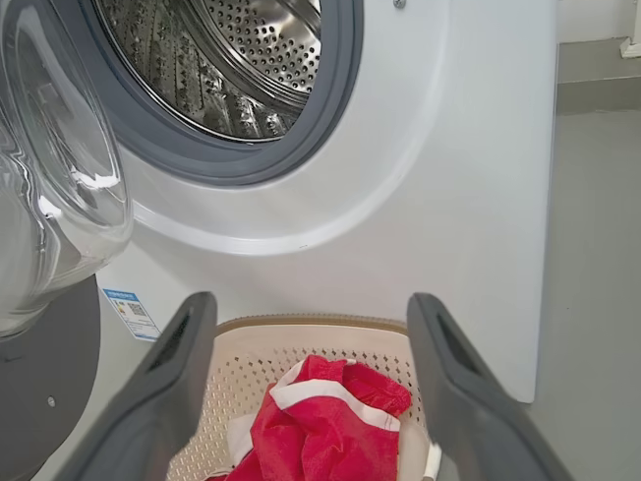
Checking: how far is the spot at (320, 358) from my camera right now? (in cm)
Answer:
50.8 cm, roughly.
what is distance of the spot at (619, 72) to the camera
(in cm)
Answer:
It's 94.2 cm away.
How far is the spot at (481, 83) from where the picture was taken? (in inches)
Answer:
13.0 in.
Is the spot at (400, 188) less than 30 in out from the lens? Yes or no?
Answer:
yes
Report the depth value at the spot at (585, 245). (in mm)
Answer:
Roughly 712 mm.
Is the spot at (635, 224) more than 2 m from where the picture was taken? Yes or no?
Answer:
no
